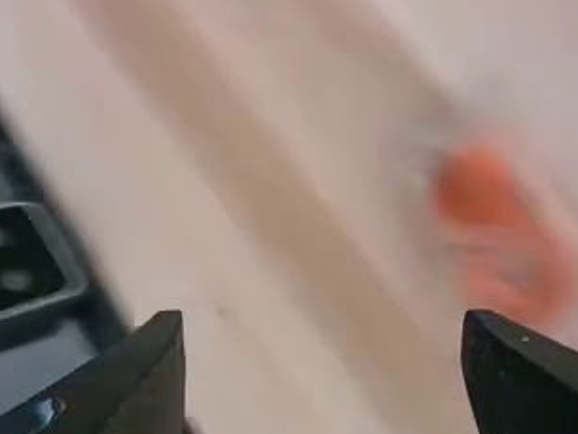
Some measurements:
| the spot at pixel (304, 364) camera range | 18 cm. |
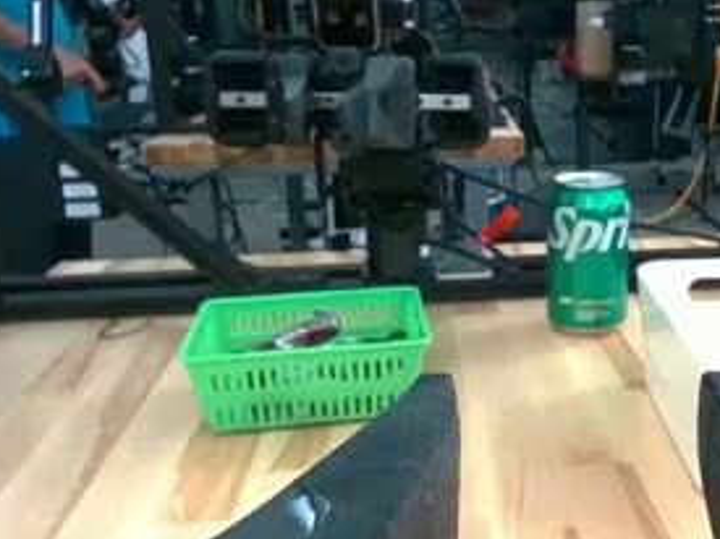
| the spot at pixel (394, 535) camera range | 7 cm. |
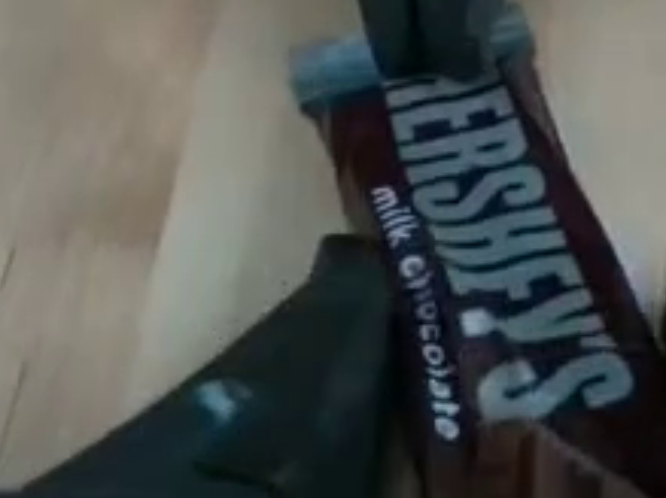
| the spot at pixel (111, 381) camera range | 11 cm. |
